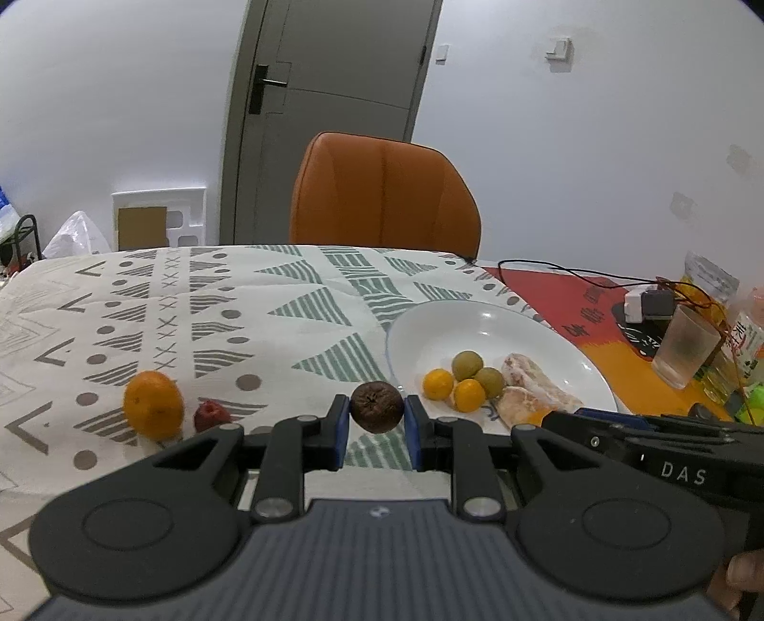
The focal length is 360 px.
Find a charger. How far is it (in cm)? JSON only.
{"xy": [645, 304], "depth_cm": 51.1}
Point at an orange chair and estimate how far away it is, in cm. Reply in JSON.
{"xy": [382, 191], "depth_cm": 78.5}
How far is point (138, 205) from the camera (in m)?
1.270
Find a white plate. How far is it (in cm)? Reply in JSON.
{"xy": [478, 313], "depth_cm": 35.1}
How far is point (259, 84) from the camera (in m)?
1.239
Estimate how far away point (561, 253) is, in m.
0.963
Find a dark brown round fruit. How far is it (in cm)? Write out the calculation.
Location: (376, 405)
Edges: (377, 380), (377, 433)
Size in the image = 433 - 380 = 53 px
Actual size ≈ 2.2 cm
Distance from the camera = focal length × actual size / size in the image = 360 × 2.2 / 53 = 14.9 cm
